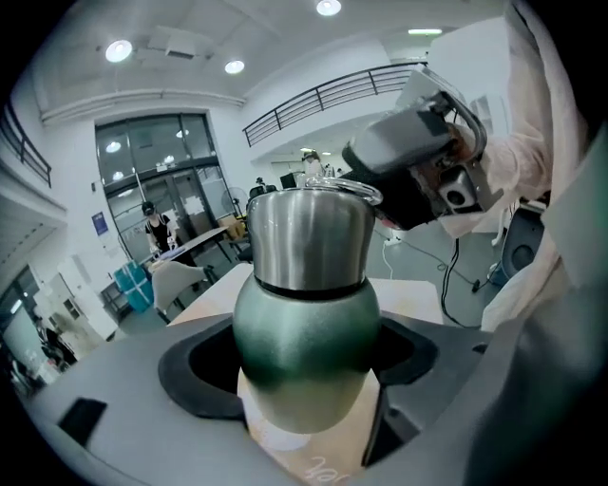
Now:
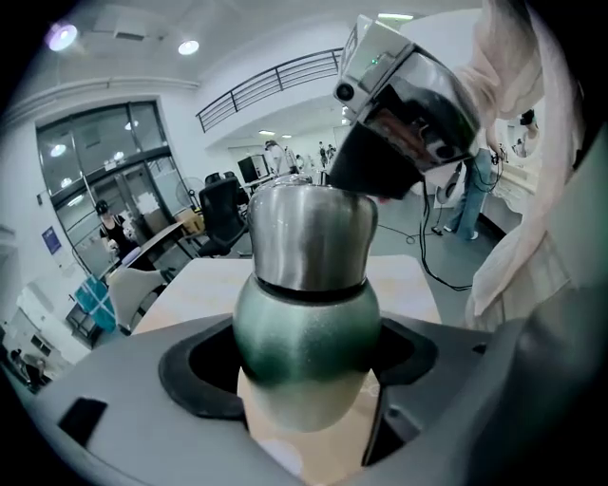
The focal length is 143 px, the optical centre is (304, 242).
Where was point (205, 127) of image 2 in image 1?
[251, 142]
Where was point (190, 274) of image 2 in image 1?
[237, 275]
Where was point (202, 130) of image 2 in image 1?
[248, 144]
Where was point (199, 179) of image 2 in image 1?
[243, 190]
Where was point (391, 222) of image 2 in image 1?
[427, 245]
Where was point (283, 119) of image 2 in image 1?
[323, 137]
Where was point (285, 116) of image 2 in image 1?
[325, 134]
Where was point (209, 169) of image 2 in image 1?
[253, 181]
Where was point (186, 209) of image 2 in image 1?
[229, 215]
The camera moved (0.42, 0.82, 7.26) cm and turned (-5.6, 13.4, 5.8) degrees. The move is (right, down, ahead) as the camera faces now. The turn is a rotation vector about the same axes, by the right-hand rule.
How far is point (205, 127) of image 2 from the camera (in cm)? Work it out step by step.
In image 1: (251, 142)
Lens distortion: too large to triangulate
Depth by eye: about 348.7 cm
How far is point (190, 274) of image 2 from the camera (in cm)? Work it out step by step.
In image 1: (237, 275)
Lens distortion: too large to triangulate
Depth by eye: about 39.4 cm
